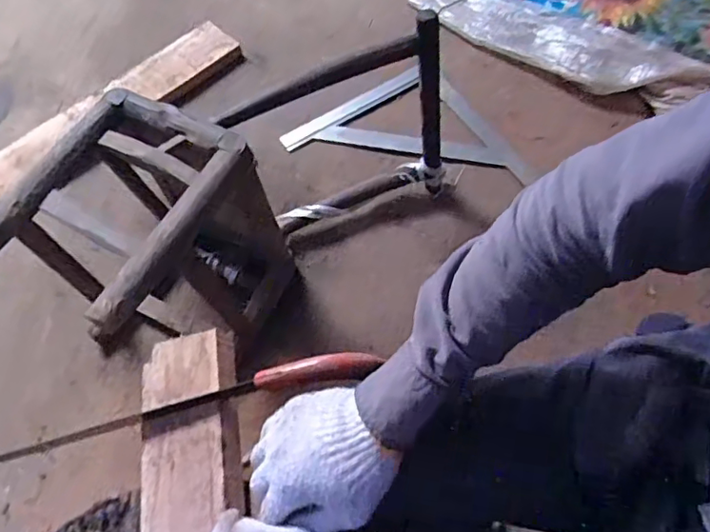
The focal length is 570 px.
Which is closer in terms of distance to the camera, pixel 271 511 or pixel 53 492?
pixel 271 511

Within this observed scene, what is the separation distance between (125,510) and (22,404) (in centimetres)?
49.2

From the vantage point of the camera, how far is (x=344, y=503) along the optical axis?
1.505ft

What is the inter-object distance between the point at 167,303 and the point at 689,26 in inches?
48.48

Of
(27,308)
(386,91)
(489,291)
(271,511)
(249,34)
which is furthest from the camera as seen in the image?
(249,34)

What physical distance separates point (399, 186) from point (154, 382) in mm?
624

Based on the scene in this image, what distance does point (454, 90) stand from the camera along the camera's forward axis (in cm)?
124.5

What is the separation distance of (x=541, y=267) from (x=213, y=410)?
0.398 m

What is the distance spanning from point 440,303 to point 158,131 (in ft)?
1.834

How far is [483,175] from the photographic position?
114.8cm

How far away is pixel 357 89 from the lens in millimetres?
1227

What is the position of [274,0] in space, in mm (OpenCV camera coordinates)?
(-208, -689, 1453)

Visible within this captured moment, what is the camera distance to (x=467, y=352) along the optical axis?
43.7 centimetres

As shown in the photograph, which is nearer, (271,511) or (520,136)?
(271,511)

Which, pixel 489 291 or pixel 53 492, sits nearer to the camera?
pixel 489 291

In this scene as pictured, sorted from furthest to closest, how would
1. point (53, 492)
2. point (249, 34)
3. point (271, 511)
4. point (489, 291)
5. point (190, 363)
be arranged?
point (249, 34) → point (53, 492) → point (190, 363) → point (271, 511) → point (489, 291)

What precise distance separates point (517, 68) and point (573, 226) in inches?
40.78

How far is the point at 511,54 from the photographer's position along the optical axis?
1.299 metres

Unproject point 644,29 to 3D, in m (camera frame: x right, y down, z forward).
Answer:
(0.640, -0.521, 1.222)

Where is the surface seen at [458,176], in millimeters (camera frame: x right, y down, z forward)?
(212, -183, 1152)

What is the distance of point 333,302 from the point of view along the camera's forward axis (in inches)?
39.87

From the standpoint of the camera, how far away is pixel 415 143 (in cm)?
122.8

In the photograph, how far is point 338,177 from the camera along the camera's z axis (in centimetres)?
120.8
